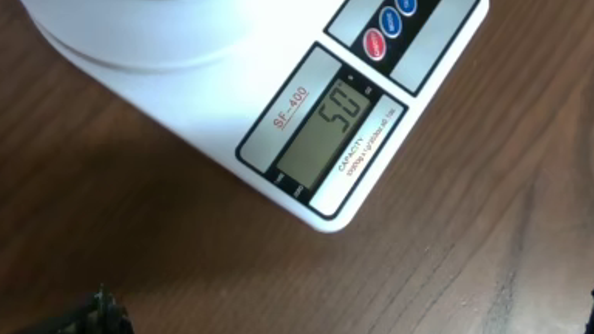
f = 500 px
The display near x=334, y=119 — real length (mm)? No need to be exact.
Probably 51 mm.
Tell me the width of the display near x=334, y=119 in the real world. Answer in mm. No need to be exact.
19 mm
